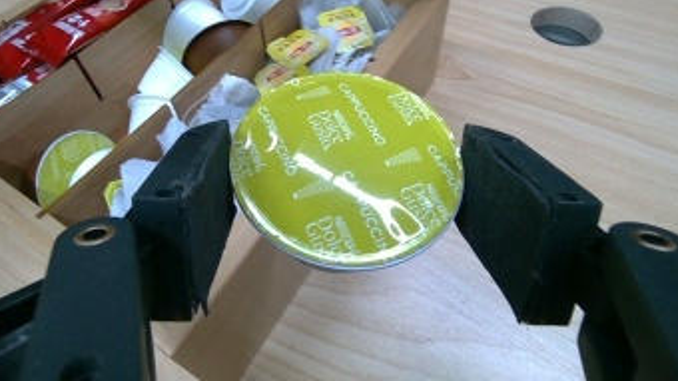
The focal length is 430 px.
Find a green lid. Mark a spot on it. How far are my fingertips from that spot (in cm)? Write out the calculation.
Where the fingertips would meet: at (344, 174), depth ≈ 11.2 cm
Green lid: at (343, 164), depth ≈ 8.7 cm
Ahead = object depth - fingertip depth = 8.7 - 11.2 = -2.5 cm
Right of the fingertips ≈ -0.2 cm
Down from the fingertips ≈ -0.4 cm
Distance = √(ahead² + right² + down²) = √((-2.5)² + (-0.2)² + (-0.4)²) = 2.5 cm
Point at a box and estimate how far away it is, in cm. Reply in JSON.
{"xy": [76, 100], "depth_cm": 23.5}
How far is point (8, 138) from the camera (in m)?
0.211
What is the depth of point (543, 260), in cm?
7.0
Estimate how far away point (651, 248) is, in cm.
6.1
